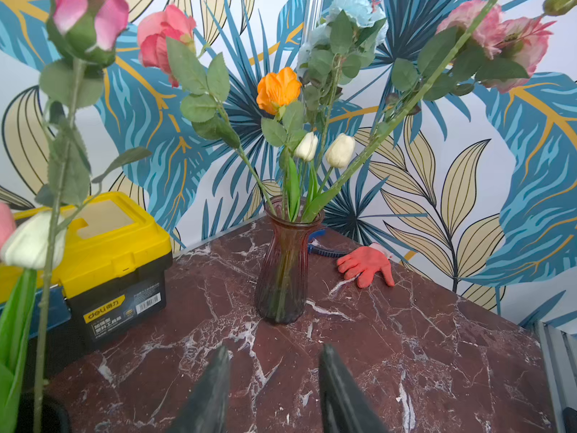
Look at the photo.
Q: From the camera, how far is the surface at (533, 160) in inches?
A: 20.6in
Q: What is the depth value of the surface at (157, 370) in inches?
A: 14.2in
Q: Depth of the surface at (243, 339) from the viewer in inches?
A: 17.0in
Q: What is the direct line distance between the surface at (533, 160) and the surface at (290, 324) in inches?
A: 22.9in
